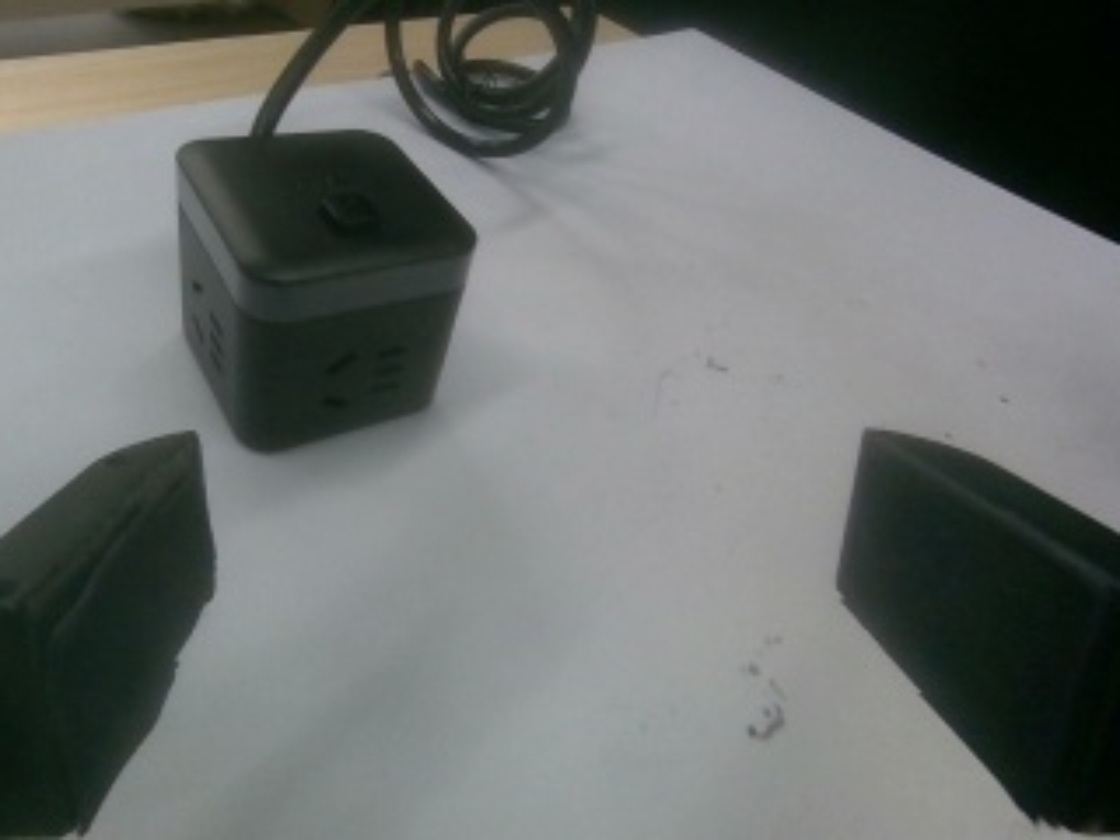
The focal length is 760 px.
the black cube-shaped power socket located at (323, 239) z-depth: 16.9 centimetres
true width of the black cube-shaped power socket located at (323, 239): 7.4 centimetres
